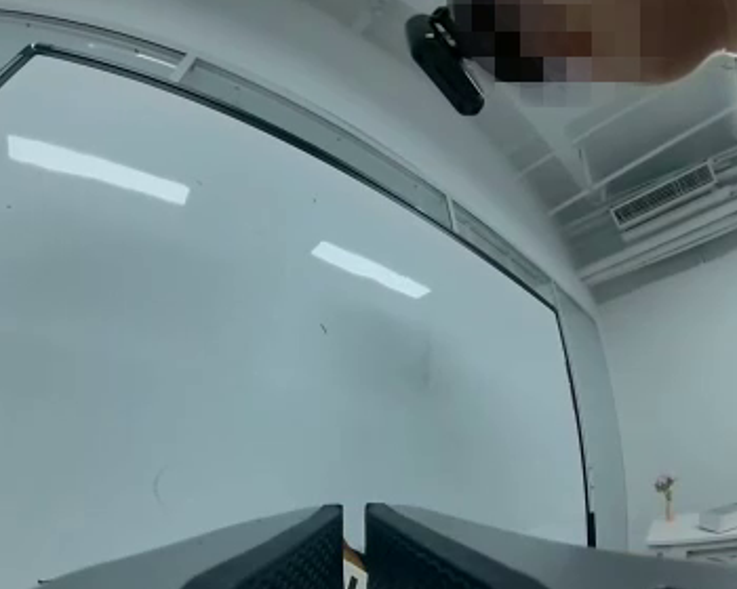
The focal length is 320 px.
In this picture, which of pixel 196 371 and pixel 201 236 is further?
pixel 201 236

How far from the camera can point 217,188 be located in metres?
0.307

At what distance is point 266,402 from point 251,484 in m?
0.069

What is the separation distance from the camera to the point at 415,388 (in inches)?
14.41

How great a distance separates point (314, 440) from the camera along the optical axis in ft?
0.851

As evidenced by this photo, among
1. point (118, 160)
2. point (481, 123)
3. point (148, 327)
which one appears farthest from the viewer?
point (481, 123)

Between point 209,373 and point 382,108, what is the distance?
55.09 inches

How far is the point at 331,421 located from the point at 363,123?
1181 mm

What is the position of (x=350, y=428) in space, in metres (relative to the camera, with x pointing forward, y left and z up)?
(0.288, 0.017, -0.129)

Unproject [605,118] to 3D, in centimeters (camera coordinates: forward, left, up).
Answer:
(181.9, -157.8, 125.2)

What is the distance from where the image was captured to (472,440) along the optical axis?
39.5cm

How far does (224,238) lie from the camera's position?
0.288 m

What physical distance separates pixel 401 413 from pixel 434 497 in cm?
11.1

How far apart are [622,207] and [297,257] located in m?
2.981

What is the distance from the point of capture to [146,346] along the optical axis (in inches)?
8.11

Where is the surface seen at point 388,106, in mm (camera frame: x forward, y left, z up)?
(1363, -92, 843)

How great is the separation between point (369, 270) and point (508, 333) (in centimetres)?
33.4

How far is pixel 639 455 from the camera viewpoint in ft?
6.073

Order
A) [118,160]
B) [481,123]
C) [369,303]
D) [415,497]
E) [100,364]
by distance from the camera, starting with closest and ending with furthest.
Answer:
[100,364] < [118,160] < [415,497] < [369,303] < [481,123]

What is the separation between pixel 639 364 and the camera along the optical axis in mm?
2096

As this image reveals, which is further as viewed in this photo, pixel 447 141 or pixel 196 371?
pixel 447 141

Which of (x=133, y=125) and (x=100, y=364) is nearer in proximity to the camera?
(x=100, y=364)

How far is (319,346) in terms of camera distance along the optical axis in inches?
12.06
